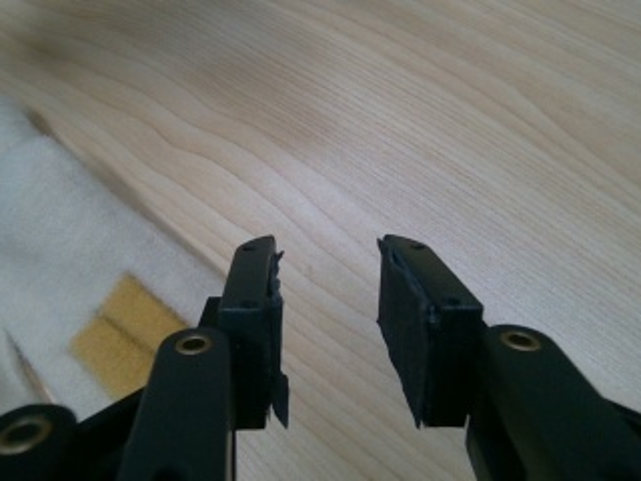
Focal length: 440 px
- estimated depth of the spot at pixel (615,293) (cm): 18
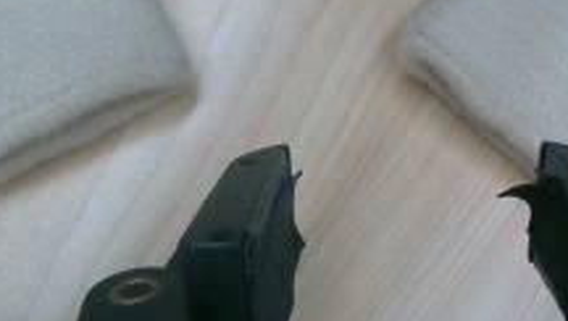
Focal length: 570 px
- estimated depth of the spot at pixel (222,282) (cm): 8
